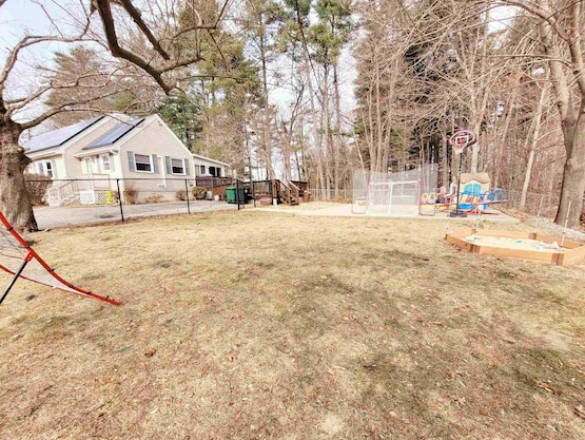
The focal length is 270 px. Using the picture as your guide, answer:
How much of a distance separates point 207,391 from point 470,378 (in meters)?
1.70

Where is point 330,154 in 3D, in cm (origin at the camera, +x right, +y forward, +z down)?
(302, 2145, -513)

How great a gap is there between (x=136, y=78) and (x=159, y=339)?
6646 millimetres

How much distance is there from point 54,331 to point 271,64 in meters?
20.3

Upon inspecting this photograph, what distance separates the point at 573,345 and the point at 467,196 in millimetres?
10092

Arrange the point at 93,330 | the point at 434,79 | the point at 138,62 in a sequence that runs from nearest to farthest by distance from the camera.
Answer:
1. the point at 93,330
2. the point at 138,62
3. the point at 434,79

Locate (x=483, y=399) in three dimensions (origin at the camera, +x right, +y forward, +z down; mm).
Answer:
(1130, 1541, 1062)

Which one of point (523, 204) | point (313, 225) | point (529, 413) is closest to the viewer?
point (529, 413)

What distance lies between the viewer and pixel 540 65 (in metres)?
9.71

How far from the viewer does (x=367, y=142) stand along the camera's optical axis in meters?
20.4

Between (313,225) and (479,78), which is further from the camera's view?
(313,225)

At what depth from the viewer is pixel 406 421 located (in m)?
1.41

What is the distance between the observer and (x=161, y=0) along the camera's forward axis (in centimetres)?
388

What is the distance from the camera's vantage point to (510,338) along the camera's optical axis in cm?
214

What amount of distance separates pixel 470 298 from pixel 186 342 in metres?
2.88

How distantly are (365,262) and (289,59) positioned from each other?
63.3ft

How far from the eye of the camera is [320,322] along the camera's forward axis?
242cm

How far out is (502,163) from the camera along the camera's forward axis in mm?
16121

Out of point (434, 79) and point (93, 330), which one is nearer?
point (93, 330)

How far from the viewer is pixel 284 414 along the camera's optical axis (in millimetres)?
1470

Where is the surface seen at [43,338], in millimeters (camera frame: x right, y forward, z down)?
(-2105, 2252, 1004)

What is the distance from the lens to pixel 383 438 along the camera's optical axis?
51.9 inches

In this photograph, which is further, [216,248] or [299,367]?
[216,248]
